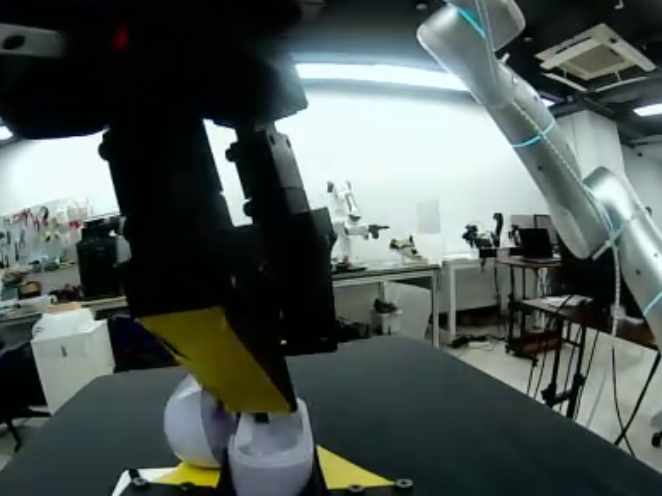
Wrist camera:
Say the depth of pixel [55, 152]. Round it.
Looks like 2.7 m.
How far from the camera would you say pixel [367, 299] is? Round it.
Looks like 3.3 m.
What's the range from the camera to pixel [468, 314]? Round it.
Depth: 3.5 m.
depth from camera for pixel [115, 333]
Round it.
Roughly 2.3 m from the viewpoint.
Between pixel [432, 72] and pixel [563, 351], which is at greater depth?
I'd go with pixel [432, 72].
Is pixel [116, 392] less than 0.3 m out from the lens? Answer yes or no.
no
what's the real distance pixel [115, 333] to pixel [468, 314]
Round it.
I'd say 3.3 m.
